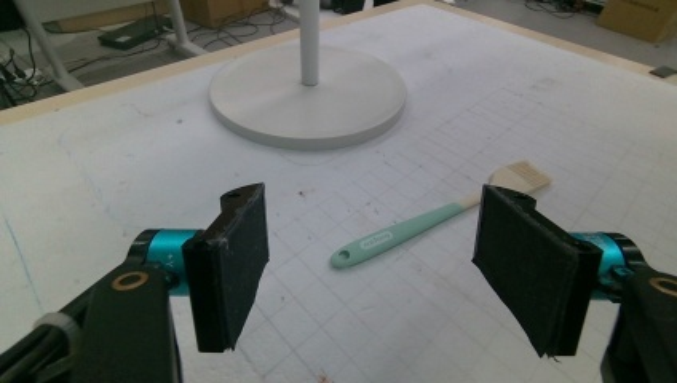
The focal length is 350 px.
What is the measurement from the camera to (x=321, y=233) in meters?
0.242

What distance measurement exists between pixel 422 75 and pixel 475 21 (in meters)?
0.245

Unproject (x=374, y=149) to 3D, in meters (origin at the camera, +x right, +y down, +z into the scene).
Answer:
(0.032, -0.038, 0.313)

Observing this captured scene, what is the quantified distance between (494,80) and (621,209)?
0.216 meters

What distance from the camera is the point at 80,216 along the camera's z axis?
0.243 m

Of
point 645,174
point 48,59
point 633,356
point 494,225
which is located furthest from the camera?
point 48,59

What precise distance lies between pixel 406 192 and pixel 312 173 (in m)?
0.078

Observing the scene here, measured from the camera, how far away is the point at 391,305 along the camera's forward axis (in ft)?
0.675

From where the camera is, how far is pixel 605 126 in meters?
0.361

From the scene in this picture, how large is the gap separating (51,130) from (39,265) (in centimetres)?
16.0

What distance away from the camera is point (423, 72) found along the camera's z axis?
0.431 m

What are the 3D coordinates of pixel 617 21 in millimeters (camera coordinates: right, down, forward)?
(1861, -1137, 2300)

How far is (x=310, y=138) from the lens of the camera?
301 millimetres

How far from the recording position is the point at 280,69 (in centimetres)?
39.3

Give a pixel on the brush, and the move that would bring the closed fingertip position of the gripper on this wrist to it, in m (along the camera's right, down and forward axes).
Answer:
[415,232], offset (0.044, 0.021, 0.128)

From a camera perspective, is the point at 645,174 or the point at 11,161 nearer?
the point at 11,161

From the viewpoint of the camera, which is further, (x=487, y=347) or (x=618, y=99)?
(x=618, y=99)

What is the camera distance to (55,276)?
0.683ft
